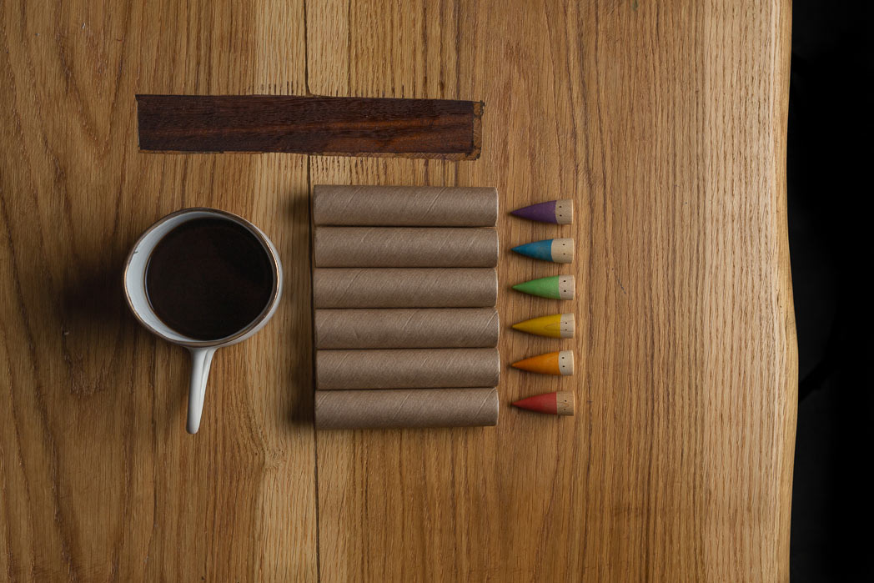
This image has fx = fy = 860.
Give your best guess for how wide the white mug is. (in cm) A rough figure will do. 8
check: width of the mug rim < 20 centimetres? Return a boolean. True
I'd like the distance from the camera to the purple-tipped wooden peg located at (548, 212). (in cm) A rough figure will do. 49
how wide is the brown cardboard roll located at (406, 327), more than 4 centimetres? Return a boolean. False
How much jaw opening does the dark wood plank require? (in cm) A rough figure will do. 3
